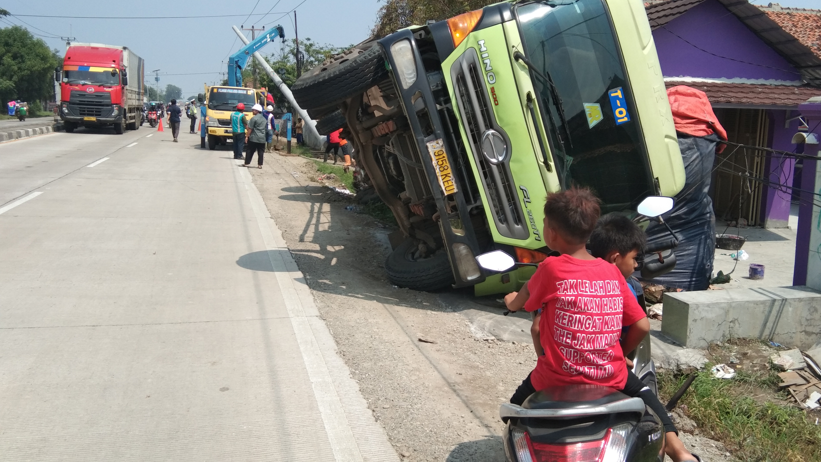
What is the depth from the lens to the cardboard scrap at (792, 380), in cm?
484.0
